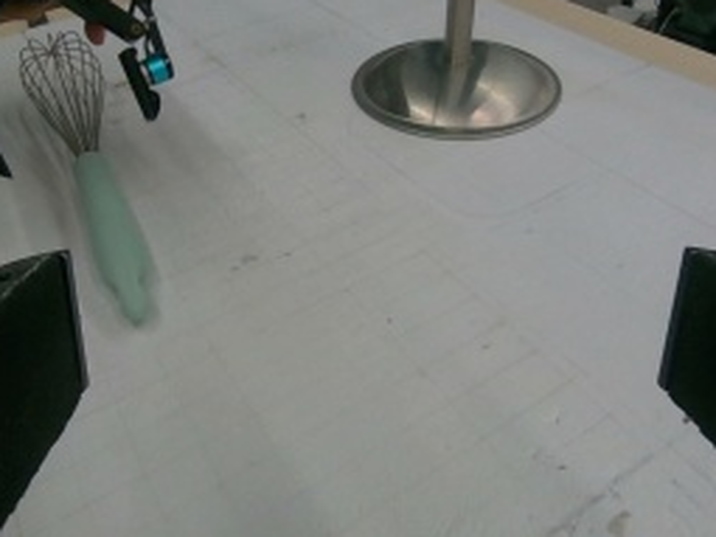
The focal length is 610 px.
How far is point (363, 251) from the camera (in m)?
0.318
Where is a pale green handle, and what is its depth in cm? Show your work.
Pixel: (113, 226)
Opposite edges: (92, 246), (139, 227)
Size in pixels = sqrt((139 - 92)^2 + (246 - 227)^2) = 51 px
Actual size ≈ 2.6 cm
Distance from the camera = focal length * actual size / size in pixels = 610 * 2.6 / 51 = 31.1 cm
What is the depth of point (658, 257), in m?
0.298
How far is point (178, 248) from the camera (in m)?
0.330
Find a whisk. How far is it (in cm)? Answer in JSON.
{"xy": [63, 82], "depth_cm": 48.7}
